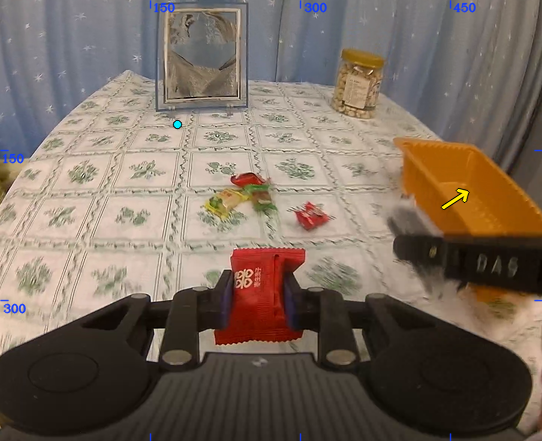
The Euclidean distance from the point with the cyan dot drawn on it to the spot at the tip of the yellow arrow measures 0.512 m.
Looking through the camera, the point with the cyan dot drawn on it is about 0.441 m away.
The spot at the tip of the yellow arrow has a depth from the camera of 0.396 m.
